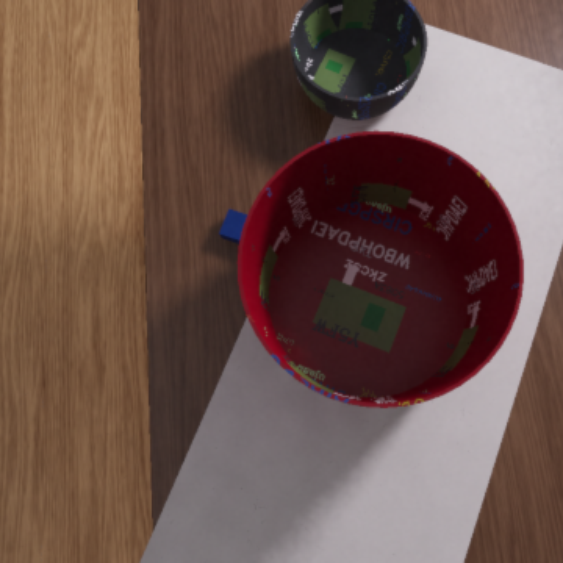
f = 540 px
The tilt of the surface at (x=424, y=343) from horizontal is 0°.
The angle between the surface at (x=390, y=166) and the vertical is 2°.
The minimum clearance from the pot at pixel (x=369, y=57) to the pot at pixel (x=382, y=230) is 3.0 inches.
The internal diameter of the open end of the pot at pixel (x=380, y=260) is 8.4 inches.
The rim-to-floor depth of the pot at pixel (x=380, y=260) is 5.1 inches.
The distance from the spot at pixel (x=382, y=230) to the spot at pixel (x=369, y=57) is 8.0 inches.
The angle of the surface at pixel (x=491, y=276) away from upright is 3°.
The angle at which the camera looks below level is 76°.
